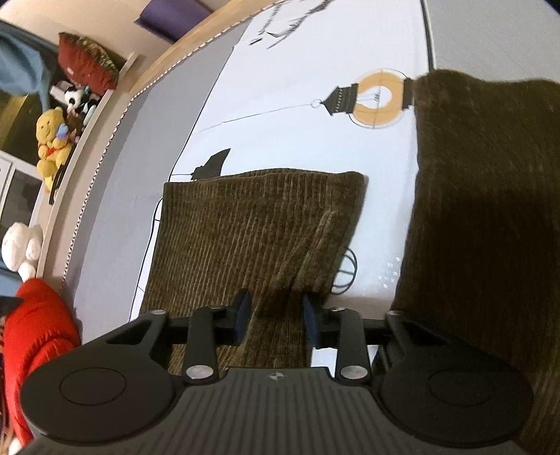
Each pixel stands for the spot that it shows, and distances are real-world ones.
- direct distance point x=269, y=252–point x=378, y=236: 6.6 cm
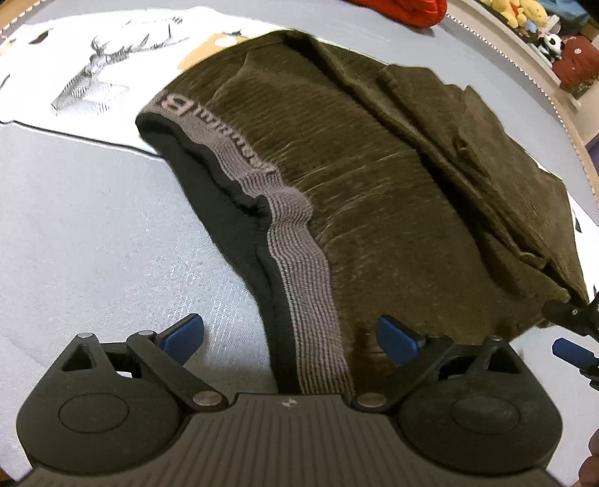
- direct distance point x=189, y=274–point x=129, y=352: 11.4 cm
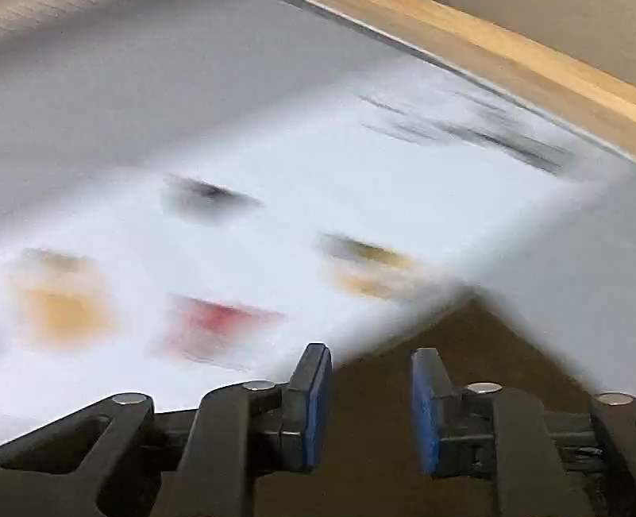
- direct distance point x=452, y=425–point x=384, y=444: 25.0 cm
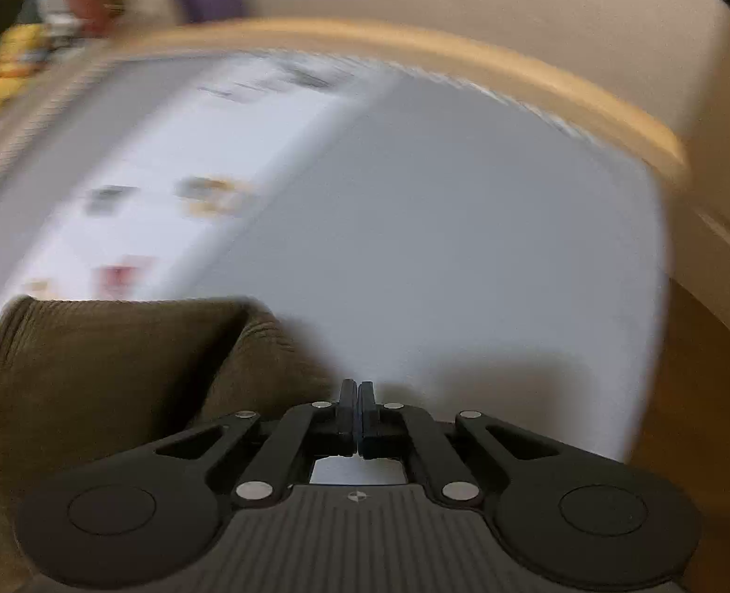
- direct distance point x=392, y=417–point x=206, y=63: 71.3 cm
